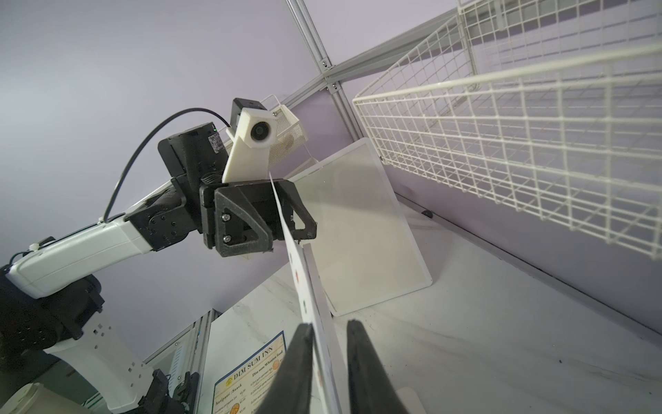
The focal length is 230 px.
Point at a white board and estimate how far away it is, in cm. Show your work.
Pixel: (371, 265)
Edges: (332, 155), (383, 301)
Size in pixels = √((383 − 332)² + (301 − 155)²) = 155 px
True size ≈ 30.7 cm
Depth = focal length × true size / size in pixels = 230 × 30.7 / 155 = 45.6 cm
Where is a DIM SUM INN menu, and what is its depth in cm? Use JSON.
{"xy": [240, 390], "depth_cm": 51.9}
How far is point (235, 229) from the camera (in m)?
0.23
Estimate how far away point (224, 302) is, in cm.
82.4
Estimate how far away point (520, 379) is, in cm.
31.1
